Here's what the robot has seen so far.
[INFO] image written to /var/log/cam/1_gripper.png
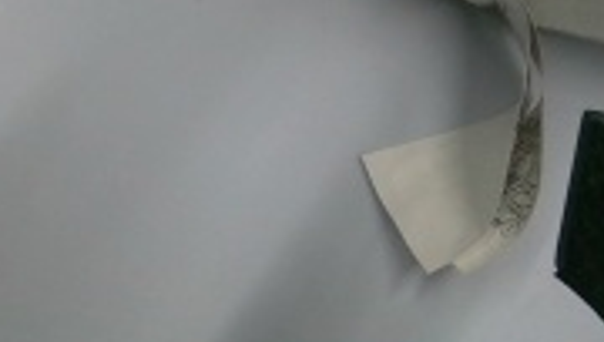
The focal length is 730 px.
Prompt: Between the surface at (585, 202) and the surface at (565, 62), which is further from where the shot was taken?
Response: The surface at (565, 62).

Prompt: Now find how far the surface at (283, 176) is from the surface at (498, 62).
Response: Around 2.8 inches.

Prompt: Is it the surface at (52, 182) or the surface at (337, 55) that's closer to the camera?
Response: The surface at (52, 182).

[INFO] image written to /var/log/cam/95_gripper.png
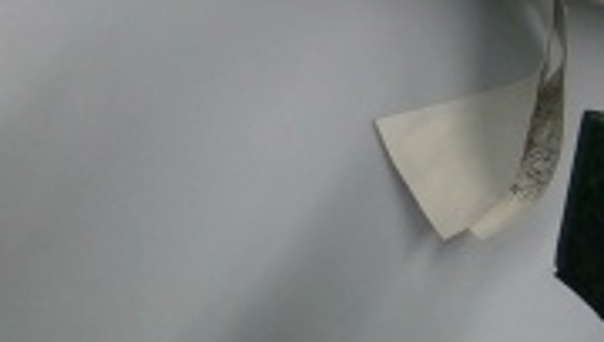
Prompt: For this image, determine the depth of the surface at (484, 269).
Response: Around 7.1 inches.

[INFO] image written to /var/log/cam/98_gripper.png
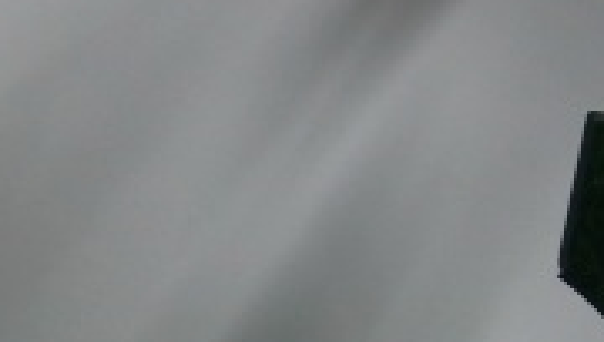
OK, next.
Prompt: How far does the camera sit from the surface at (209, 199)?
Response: Around 6.4 inches.

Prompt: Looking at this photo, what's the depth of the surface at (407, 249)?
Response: Around 6.6 inches.

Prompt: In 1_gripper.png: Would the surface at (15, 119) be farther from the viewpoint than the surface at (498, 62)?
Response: No.

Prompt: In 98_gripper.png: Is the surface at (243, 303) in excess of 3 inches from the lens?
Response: Yes.

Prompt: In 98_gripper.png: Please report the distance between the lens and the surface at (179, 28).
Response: Around 6.8 inches.

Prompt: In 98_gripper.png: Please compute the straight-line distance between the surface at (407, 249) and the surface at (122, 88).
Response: Around 2.9 inches.

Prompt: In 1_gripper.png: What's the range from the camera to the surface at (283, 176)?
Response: Around 7.3 inches.

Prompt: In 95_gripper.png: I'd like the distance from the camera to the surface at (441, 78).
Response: Around 7.6 inches.

